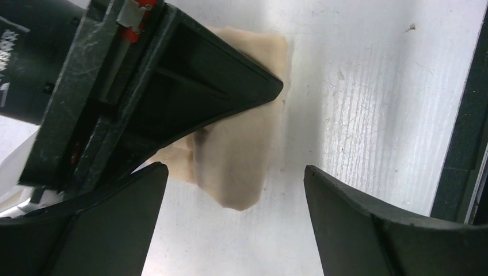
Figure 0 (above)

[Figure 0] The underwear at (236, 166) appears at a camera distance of 15.3 cm.
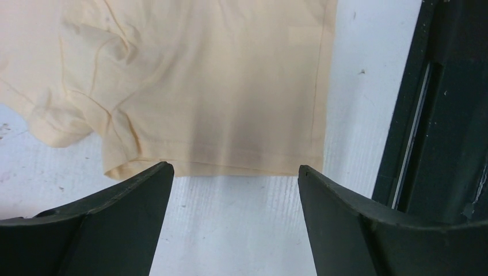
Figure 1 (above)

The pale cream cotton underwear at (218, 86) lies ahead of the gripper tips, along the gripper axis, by 9.8 cm.
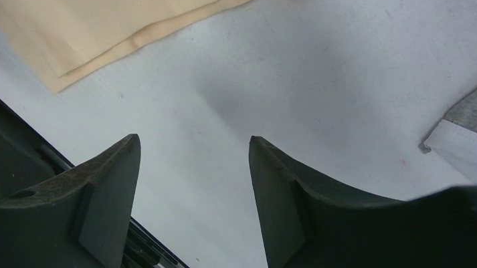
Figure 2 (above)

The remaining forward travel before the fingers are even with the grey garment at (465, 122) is 1.8 cm.
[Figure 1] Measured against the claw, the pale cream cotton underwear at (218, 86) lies left.
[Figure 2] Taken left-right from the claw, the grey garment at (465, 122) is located 15.8 cm to the right.
